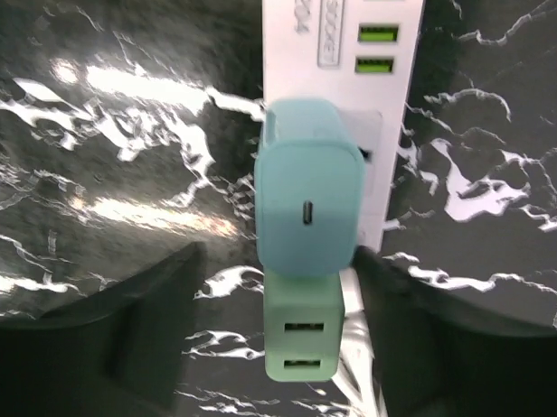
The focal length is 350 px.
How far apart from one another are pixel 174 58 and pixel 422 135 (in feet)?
0.37

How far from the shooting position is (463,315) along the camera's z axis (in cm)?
7.8

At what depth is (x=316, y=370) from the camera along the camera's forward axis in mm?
129

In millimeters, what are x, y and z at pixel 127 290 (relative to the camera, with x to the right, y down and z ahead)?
(-40, 22, 93)

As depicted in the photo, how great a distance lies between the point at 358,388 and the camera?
0.21 meters

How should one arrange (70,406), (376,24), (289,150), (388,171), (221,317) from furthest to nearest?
(221,317), (388,171), (376,24), (289,150), (70,406)

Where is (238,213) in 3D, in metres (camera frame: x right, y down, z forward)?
(-0.020, 0.003, 0.178)

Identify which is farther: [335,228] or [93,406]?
[335,228]

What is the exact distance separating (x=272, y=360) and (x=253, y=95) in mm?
106

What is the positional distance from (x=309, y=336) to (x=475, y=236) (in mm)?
117

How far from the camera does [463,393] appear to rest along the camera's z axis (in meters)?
0.06

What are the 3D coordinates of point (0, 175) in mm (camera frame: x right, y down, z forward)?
(-133, -16, 169)

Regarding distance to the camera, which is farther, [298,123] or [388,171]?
[388,171]

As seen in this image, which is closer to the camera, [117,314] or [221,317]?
[117,314]

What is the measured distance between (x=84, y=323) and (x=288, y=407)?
24.0cm

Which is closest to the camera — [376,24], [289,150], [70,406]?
[70,406]

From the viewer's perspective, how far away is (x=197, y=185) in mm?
170

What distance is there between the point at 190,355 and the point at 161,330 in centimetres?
15.3

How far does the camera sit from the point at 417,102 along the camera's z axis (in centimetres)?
15.0

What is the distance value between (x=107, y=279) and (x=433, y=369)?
0.18 metres

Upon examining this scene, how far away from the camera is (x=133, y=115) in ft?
0.51

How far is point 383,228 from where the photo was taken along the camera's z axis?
0.598ft

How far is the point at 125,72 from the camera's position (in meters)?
0.14
